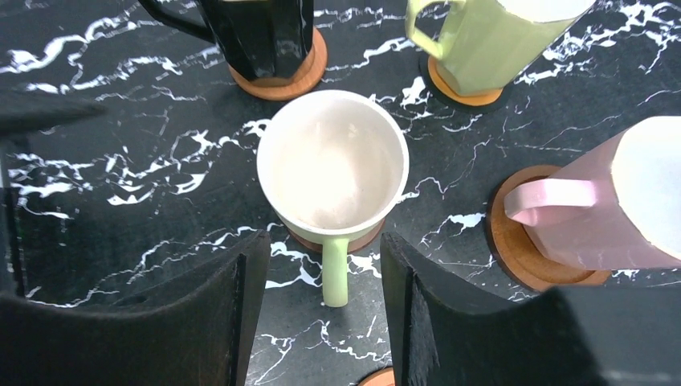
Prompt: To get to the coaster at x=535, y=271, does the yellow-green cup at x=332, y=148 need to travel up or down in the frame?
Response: down

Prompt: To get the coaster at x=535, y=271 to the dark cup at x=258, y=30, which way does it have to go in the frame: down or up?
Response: up

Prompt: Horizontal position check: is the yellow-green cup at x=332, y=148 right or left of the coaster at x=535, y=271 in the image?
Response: left

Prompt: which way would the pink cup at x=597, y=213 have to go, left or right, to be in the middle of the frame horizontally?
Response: left

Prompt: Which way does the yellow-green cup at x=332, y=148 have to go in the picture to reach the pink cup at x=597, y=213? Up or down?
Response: down

